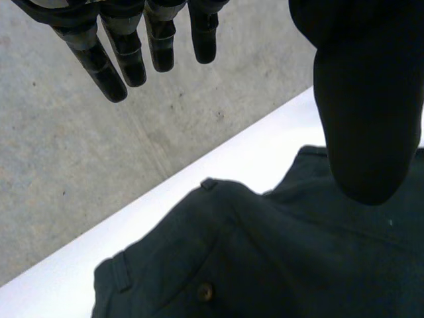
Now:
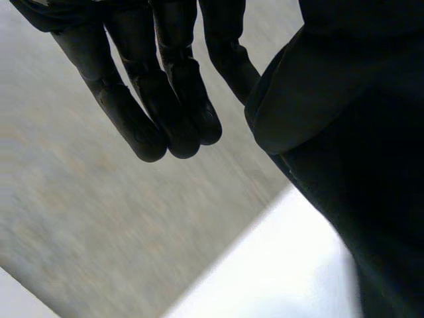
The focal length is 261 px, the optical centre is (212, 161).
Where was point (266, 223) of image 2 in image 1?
[157, 194]
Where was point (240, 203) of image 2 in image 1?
[133, 166]
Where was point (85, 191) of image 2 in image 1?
out of view
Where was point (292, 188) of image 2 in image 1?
[197, 162]
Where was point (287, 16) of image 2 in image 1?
out of view
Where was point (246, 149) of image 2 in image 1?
[153, 106]
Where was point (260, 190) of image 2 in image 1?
[159, 157]
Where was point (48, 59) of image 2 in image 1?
out of view
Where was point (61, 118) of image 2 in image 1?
out of view
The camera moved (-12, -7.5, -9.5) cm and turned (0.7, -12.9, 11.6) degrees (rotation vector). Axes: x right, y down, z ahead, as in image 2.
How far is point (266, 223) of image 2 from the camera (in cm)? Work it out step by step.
In image 1: (157, 194)
Lens distortion: small
Corrected for the turn = (157, 194) rotated by (-0.7, 12.9, -11.6) degrees = (224, 201)
Shift in x = 224 - 266 = -42 px
Pixels from centre = 224 - 212 = 12 px
Depth = (focal length × move right - pixels from centre × move ahead) / shift = (261 × (-12) - 12 × (-9.5)) / (-42) = (-3132 - (-114)) / (-42) = -3018 / (-42) = 71.9 cm
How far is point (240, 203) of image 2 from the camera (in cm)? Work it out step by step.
In image 1: (133, 166)
Lens distortion: small
Corrected for the turn = (133, 166) rotated by (-0.7, 12.9, -11.6) degrees = (196, 178)
Shift in x = 196 - 240 = -44 px
Pixels from centre = 196 - 212 = -16 px
Depth = (focal length × move right - pixels from centre × move ahead) / shift = (261 × (-12) - (-16) × (-9.5)) / (-44) = (-3132 - 152) / (-44) = -3284 / (-44) = 74.6 cm
